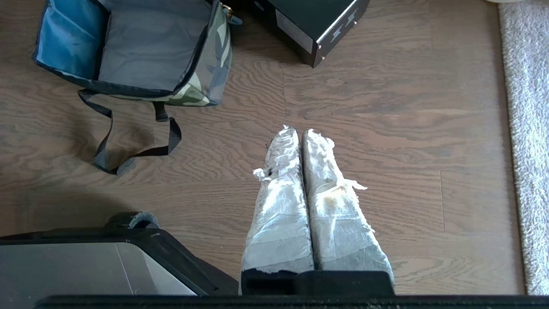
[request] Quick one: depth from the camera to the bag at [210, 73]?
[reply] The distance between the lens and the bag at [210, 73] is 20.7 inches.
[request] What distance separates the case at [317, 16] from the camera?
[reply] The case at [317, 16] sits 18.2 inches from the camera.
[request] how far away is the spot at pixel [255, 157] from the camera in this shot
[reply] The z-distance from the camera to the spot at pixel [255, 157] is 23.7 inches.
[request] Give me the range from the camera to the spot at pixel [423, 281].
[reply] The camera is separated from the spot at pixel [423, 281] by 22.4 inches.
